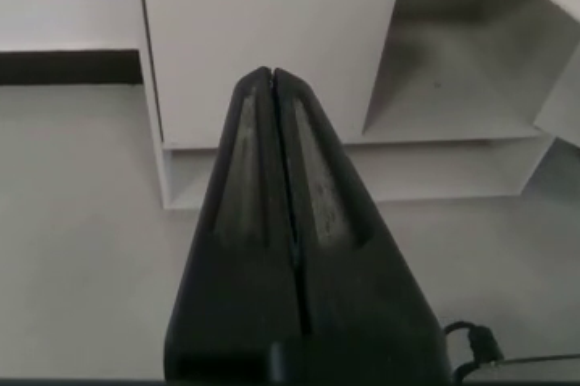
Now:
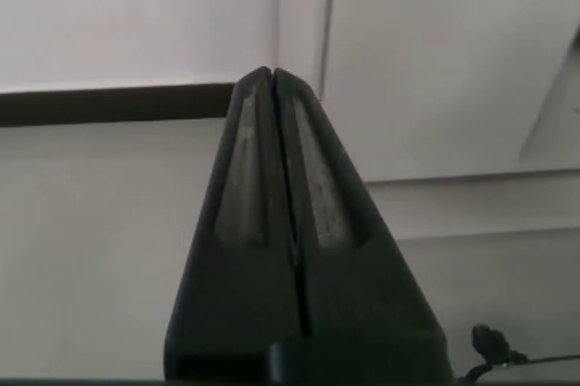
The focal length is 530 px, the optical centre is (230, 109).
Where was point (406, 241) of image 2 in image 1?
hidden
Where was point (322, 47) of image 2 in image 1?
[143, 16]
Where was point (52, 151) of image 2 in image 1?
out of view
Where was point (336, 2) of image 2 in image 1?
out of view
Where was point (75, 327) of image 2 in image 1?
out of view
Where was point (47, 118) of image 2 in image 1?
out of view
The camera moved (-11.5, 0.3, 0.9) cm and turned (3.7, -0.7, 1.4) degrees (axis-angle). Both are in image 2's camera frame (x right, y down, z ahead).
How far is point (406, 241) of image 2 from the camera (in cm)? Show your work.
Same point in image 1: hidden, so can't triangulate
Depth ≈ 46.2 cm
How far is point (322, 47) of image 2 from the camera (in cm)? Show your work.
Same point in image 1: (143, 16)
Lens distortion: small
Corrected for the turn = (143, 16) rotated by (-3.7, 0.7, -1.4) degrees = (149, 53)
Disparity in x = 149 - 322 = -173 px
Pixels from centre = 149 - 230 = -81 px
Depth = (focal length × move right - pixels from centre × move ahead) / disparity = (530 × (-11.5) - (-81) × 0.9) / (-173) = (-6095 - (-72.9)) / (-173) = -6022.1 / (-173) = 34.8 cm
